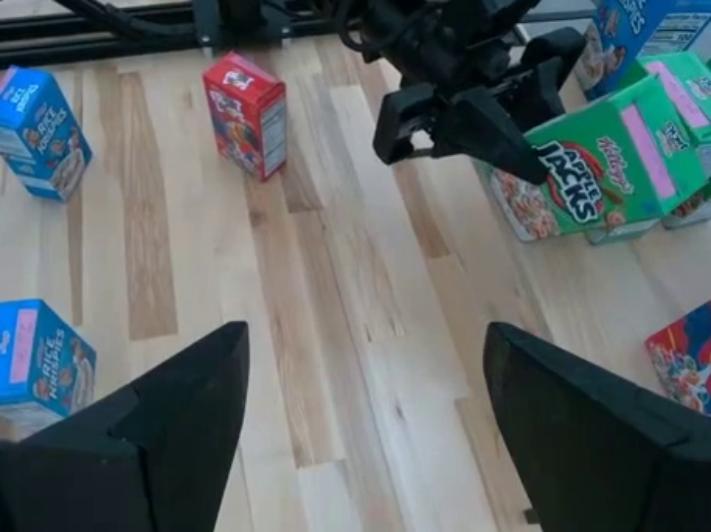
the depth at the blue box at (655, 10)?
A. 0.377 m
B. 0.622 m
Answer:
A
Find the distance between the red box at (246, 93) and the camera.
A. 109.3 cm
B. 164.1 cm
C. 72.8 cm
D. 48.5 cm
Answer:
D
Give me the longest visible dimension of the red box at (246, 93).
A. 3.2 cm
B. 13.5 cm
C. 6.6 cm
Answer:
B
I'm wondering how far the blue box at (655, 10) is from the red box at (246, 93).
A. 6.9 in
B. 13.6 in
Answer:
B
